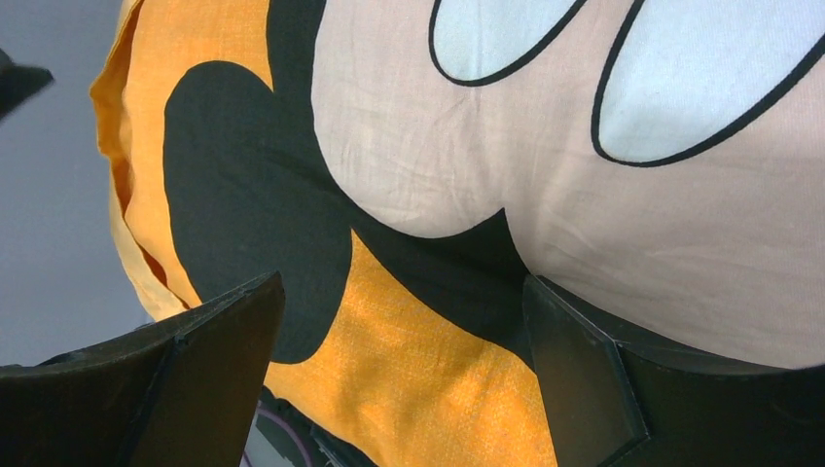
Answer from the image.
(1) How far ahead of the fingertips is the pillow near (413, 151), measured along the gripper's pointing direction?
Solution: 34 mm.
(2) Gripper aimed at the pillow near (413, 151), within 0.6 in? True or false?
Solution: False.
